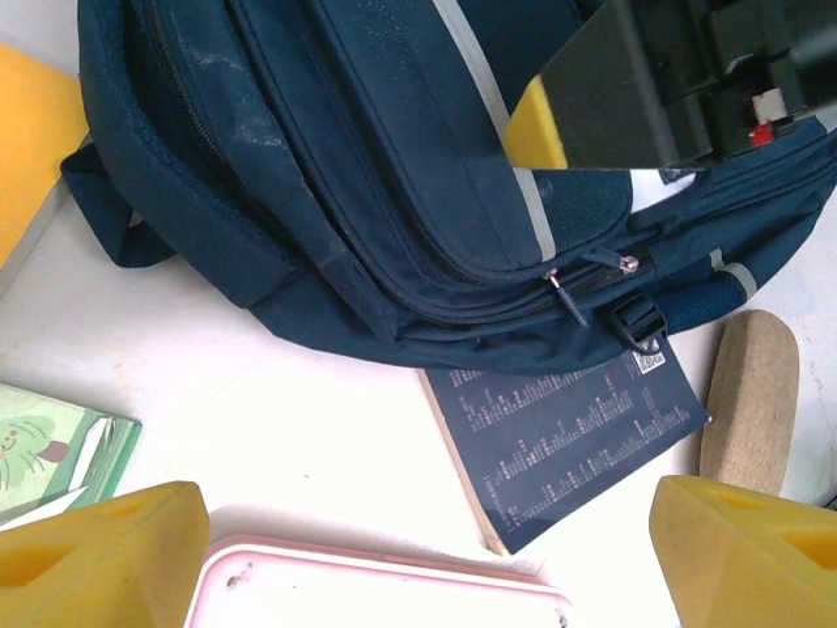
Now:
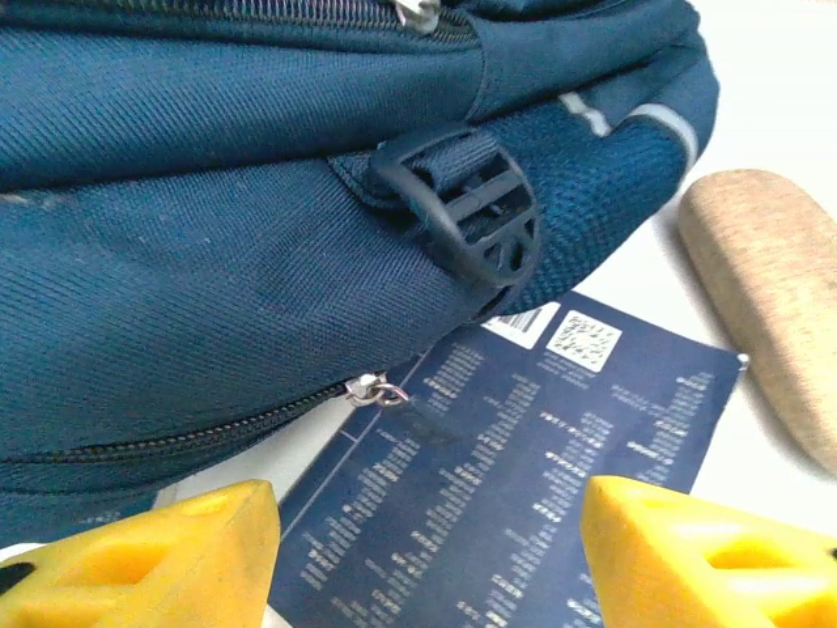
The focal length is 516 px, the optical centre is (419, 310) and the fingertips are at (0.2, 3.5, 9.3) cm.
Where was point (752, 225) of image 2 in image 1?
[767, 360]
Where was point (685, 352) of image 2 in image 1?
[686, 396]
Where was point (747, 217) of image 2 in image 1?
[768, 354]
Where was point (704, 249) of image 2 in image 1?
[733, 351]
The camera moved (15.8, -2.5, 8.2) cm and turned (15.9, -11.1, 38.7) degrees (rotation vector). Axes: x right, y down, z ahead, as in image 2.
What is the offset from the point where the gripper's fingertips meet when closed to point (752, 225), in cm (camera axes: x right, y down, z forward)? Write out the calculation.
Same point in image 1: (767, 360)
Lens distortion: small
With the camera's turn undone = (767, 360) rotated by (-15.9, 11.1, -38.7) degrees = (924, 208)
Parallax in x = 924 − 752 = 172 px
Pixels from centre = 924 − 419 = 505 px
Depth = (focal length × move right − pixels from centre × move ahead) / parallax = (516 × 15.8 − 505 × 8.2) / 172 = (8152.8 − 4141) / 172 = 4011.8 / 172 = 23.3 cm
Right of the camera ≈ 15.2 cm
Down from the camera ≈ -3.9 cm
From the fingertips = (right, down, depth) − fingertips = (15.2, -3.9, 23.3) − (0.2, 3.5, 9.3) = (15.0, -7.4, 14.0) cm
Would the fingertips close on that exact spot? no
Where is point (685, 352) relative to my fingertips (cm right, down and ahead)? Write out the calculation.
Same point in image 1: (686, 396)
Lens distortion: small
With the camera's turn undone = (686, 396) rotated by (-15.9, 11.1, -38.7) degrees = (881, 300)
Parallax in x = 881 − 685 = 196 px
Pixels from centre = 881 − 419 = 462 px
Depth = (focal length × move right − pixels from centre × move ahead) / parallax = (516 × 15.8 − 462 × 8.2) / 196 = (8152.8 − 3788.4) / 196 = 4364.4 / 196 = 22.3 cm
Right of the camera ≈ 11.7 cm
Down from the camera ≈ 1.8 cm
From the fingertips = (right, down, depth) − fingertips = (11.7, 1.8, 22.3) − (0.2, 3.5, 9.3) = (11.5, -1.7, 13.0) cm
Would the fingertips close on that exact spot? no
